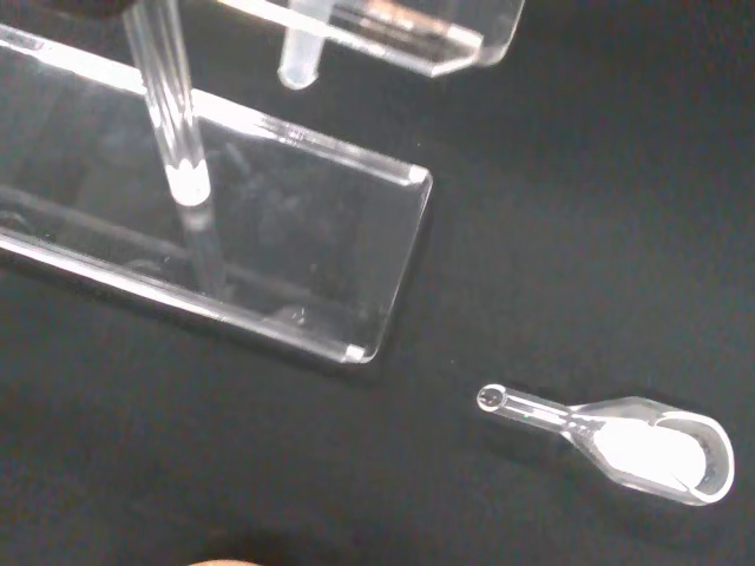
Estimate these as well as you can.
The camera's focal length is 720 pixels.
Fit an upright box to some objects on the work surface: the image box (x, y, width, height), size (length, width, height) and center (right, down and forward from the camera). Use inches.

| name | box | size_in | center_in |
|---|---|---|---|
| glass weighing funnel | [477, 384, 258, 122] | [4.1, 1.3, 0.7] | [3.7, 2.5, 11.7] |

